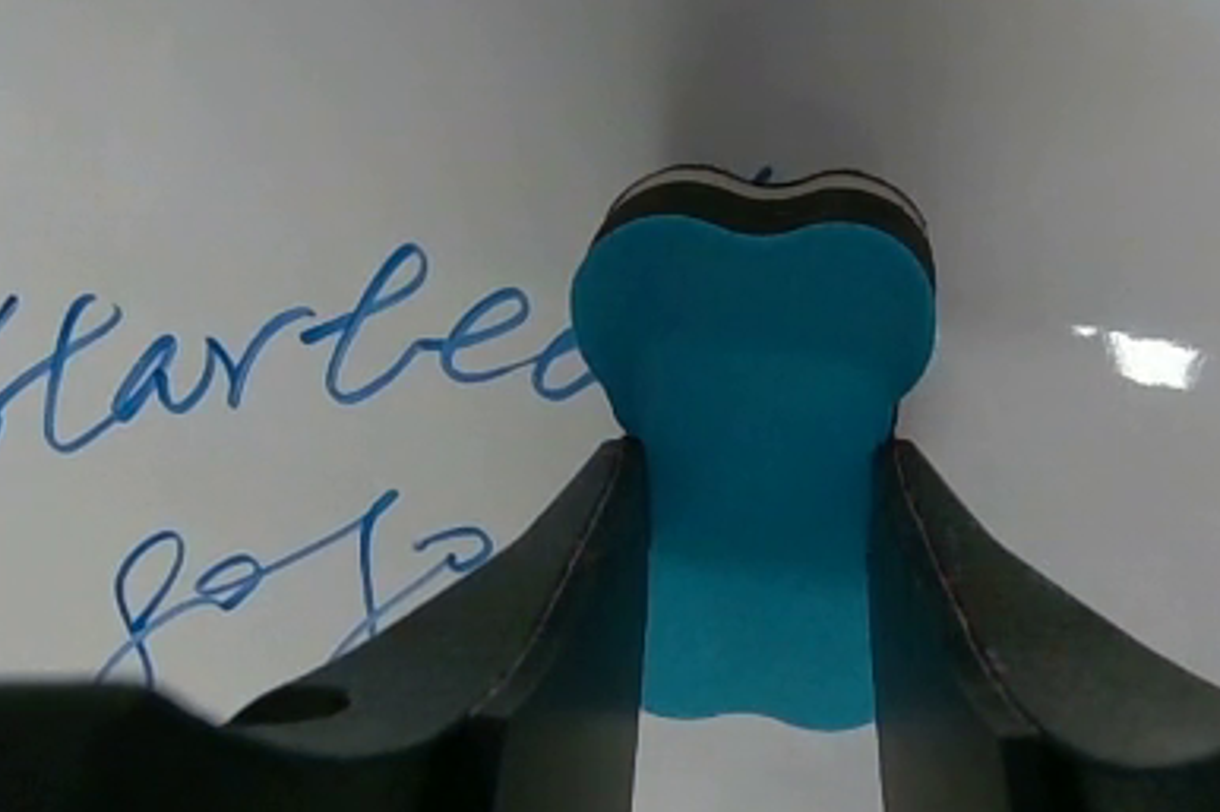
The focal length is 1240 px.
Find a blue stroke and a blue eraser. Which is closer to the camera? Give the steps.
Blue stroke: at (229, 582), depth ~ 21.2 cm
Blue eraser: at (753, 314), depth ~ 13.7 cm
Depths: 13.7 < 21.2
Closer to the camera: blue eraser
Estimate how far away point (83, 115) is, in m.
0.179
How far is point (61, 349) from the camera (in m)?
0.196
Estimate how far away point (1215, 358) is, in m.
0.179
